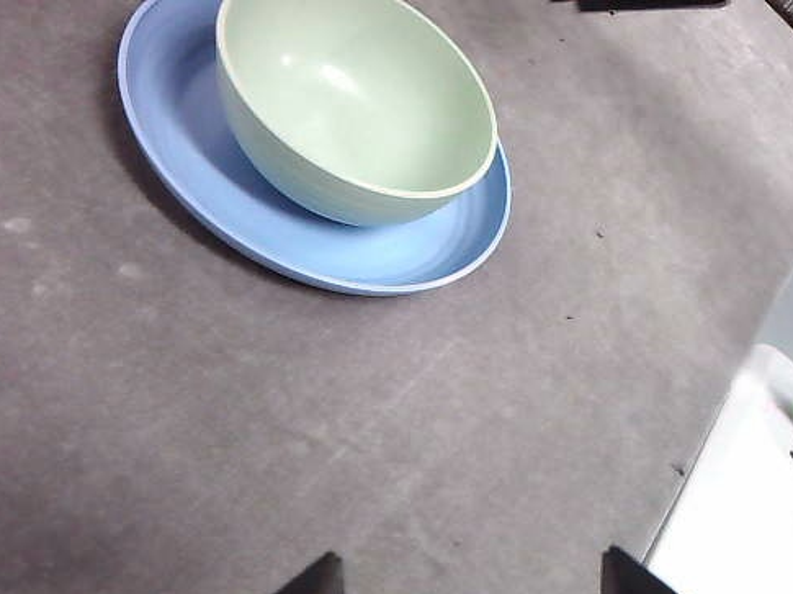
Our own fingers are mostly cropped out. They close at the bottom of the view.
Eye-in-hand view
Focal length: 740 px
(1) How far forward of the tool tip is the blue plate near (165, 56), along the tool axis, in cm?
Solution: 28.2
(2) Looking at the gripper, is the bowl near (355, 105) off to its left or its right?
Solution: left
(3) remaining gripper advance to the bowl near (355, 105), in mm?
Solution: 334
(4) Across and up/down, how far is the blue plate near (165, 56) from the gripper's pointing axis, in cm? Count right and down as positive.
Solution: [-14.7, -9.7]
